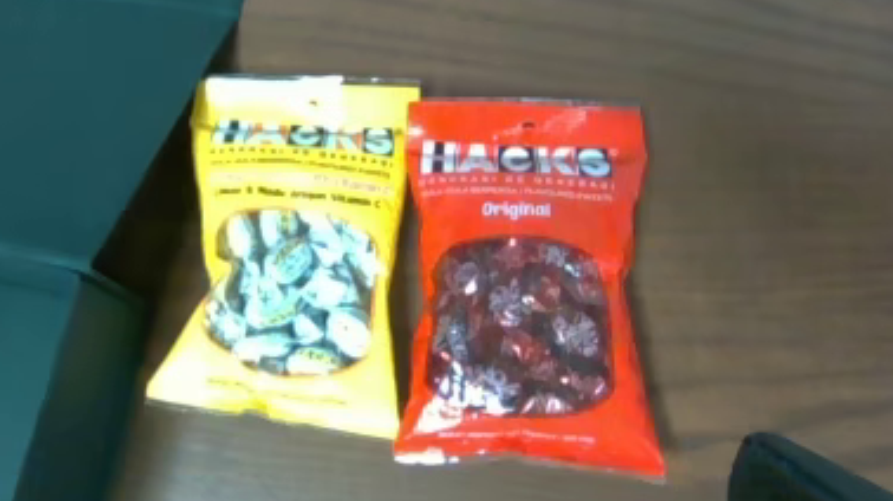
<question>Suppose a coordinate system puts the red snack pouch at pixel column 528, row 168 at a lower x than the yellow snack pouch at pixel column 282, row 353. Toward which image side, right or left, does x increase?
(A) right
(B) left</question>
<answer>(B) left</answer>
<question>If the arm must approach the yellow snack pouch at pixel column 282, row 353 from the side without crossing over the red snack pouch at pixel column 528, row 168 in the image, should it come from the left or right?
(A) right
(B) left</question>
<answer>(B) left</answer>
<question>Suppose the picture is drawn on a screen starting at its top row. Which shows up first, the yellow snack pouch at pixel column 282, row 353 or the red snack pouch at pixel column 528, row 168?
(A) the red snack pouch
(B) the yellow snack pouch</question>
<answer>(A) the red snack pouch</answer>
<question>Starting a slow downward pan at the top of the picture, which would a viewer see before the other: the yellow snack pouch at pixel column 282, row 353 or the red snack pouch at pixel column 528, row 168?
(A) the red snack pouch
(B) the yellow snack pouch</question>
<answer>(A) the red snack pouch</answer>
